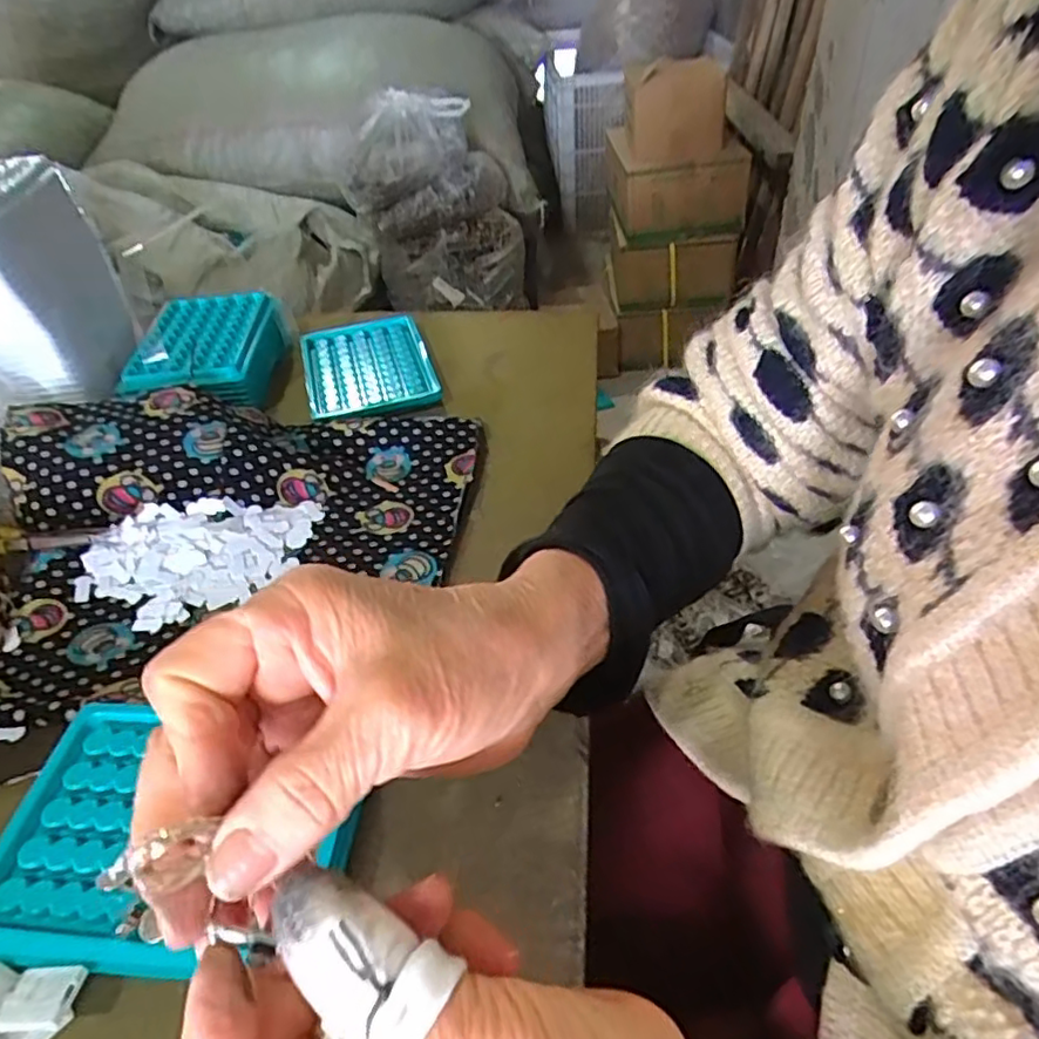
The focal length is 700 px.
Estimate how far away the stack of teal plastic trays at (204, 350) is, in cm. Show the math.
Endpoints: (135, 349), (289, 349)
Physical size ~ 12.3 cm
Apparent size = 289 - 135 = 154 px
Distance = focal length * physical size / apparent size = 700 * 12.3 / 154 = 55.9 cm
